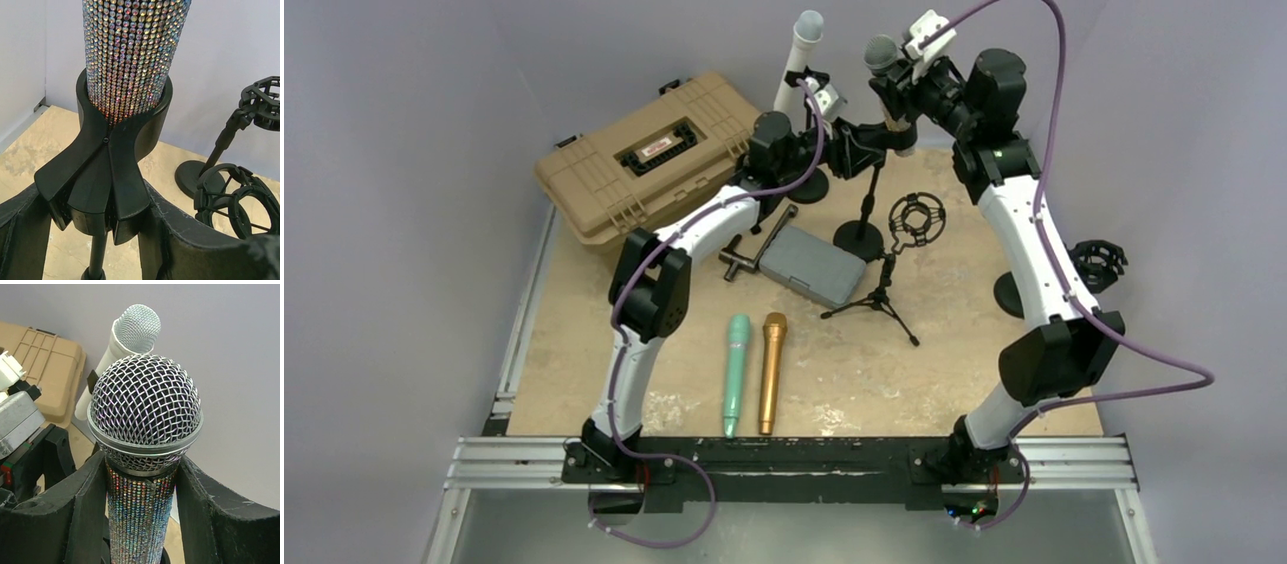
State the distance between the gripper fingertips and the clip located at (x=109, y=169).

Right now, the clip located at (x=109, y=169) is 0.046 m from the gripper tips.

